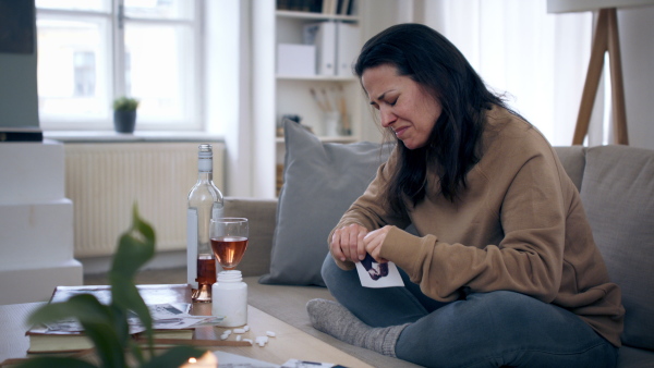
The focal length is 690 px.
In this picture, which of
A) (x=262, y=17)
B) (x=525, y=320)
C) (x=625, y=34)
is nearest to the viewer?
(x=525, y=320)

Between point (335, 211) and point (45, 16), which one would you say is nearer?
point (335, 211)

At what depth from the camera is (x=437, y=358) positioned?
1345 mm

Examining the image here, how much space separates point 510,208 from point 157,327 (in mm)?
745

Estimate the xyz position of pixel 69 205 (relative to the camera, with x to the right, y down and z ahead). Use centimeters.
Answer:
(-109, 9, 292)

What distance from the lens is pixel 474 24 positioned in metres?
3.50

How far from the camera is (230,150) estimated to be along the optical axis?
13.6ft

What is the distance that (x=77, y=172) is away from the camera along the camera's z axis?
12.4 feet

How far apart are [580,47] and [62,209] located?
91.7 inches

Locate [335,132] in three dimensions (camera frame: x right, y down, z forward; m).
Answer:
(0.05, -0.32, 4.22)

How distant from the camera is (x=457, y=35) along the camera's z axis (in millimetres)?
3604

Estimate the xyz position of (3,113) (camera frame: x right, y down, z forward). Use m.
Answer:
(-1.48, -0.32, 3.18)

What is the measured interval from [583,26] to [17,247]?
8.42ft

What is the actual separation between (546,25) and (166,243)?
2.37 meters

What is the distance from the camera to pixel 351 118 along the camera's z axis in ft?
13.8

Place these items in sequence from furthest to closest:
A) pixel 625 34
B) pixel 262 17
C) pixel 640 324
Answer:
pixel 262 17 > pixel 625 34 > pixel 640 324

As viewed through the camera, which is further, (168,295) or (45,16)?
(45,16)

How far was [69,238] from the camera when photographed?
2949 mm

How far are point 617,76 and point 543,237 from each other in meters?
1.38

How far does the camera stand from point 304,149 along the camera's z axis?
2162 mm

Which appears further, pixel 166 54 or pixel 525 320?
pixel 166 54

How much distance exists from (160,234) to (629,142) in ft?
8.26

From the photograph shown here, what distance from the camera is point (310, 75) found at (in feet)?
13.2
